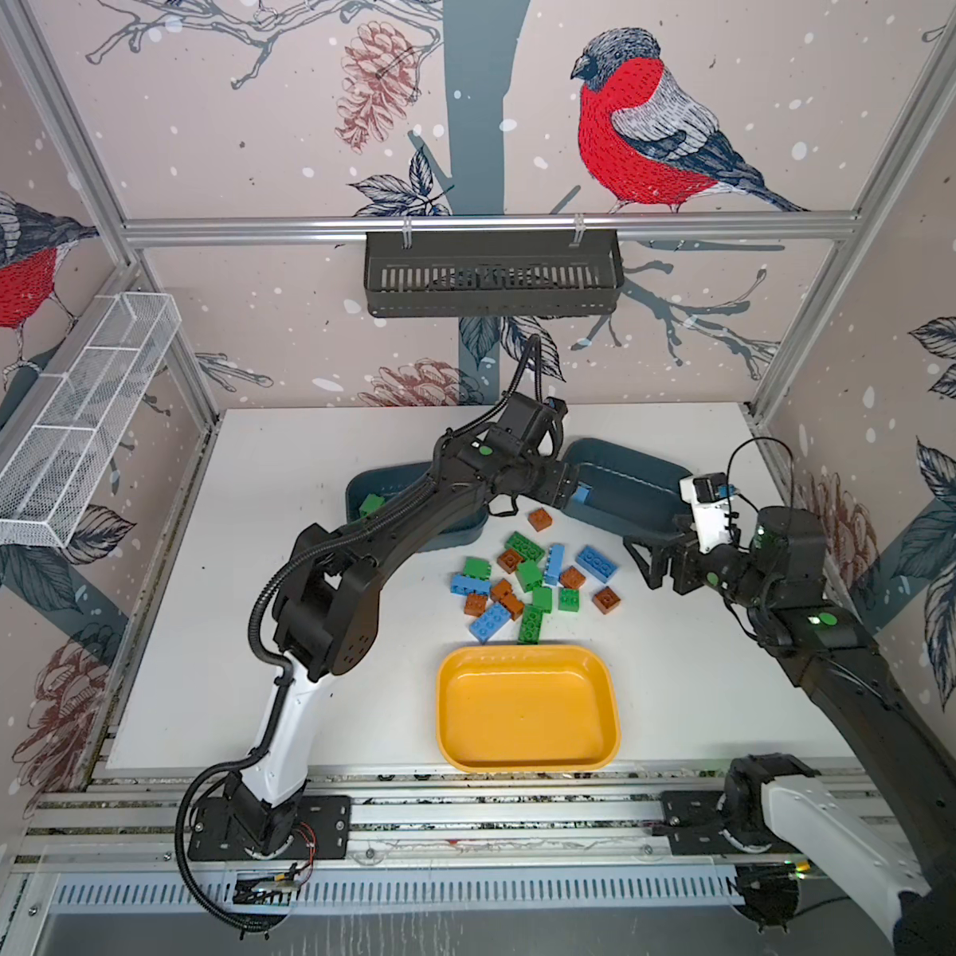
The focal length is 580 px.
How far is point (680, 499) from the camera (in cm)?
72.1
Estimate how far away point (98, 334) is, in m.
0.861
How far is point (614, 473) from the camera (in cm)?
113.5
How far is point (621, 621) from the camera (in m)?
0.939
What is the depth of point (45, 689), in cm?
79.5
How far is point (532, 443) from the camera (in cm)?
74.2
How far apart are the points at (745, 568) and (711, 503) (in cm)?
8.2
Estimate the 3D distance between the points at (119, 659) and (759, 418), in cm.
133.7
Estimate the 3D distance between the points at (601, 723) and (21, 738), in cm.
77.9
